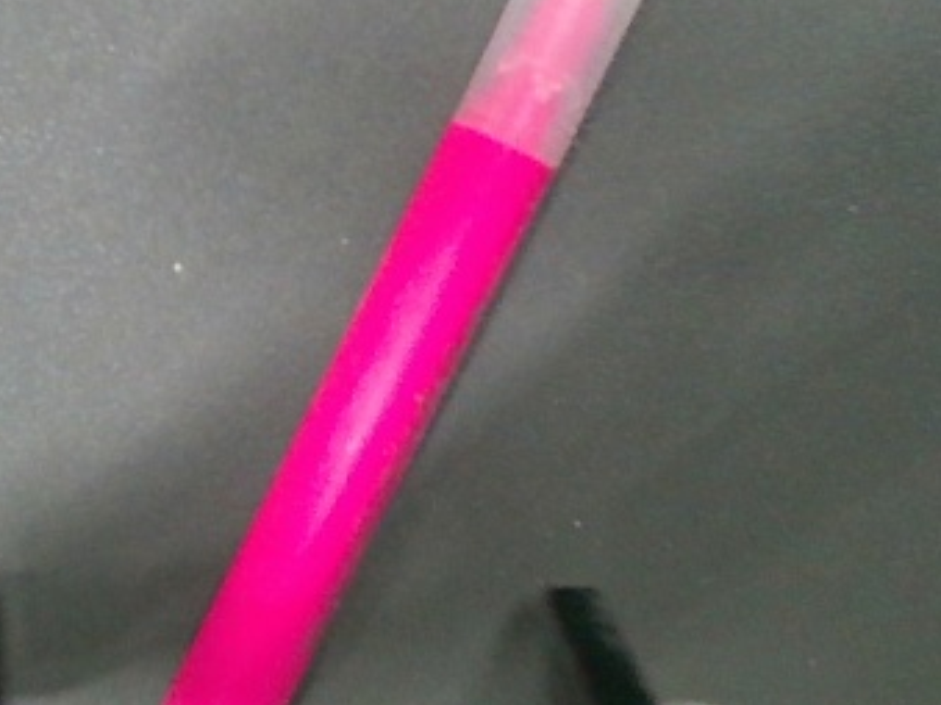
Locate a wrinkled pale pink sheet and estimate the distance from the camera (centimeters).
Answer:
This photo doesn't show any wrinkled pale pink sheet.
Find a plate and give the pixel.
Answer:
I'd need a view that shows the plate, and this one doesn't.
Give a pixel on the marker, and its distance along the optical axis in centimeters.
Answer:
(x=406, y=381), 14 centimeters
